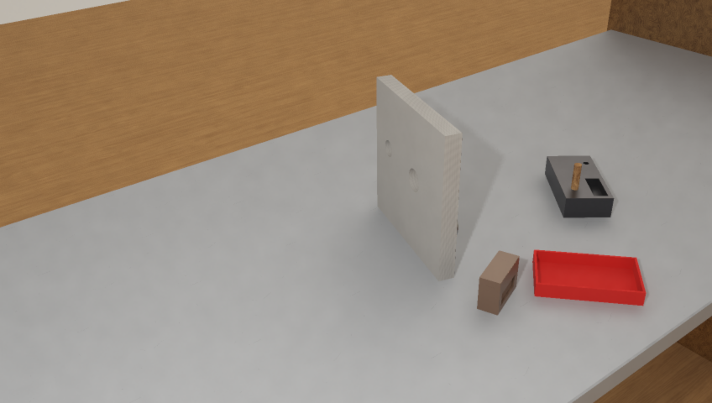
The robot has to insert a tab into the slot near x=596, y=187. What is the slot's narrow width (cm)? 2.1
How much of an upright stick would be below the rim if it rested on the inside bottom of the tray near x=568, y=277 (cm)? 1.7
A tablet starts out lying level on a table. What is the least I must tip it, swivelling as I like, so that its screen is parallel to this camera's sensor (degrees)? 60
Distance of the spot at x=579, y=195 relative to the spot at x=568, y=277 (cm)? 17.4
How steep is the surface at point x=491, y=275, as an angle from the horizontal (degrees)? 1
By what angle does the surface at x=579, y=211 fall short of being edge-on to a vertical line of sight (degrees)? 0
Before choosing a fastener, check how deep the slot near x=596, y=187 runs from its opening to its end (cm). 1.3
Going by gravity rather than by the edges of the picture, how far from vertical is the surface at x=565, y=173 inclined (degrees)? 90
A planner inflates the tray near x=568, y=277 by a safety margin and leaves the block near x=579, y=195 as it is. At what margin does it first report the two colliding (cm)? 12.3
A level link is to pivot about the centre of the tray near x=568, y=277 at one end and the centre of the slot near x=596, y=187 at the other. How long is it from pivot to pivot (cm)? 20.5
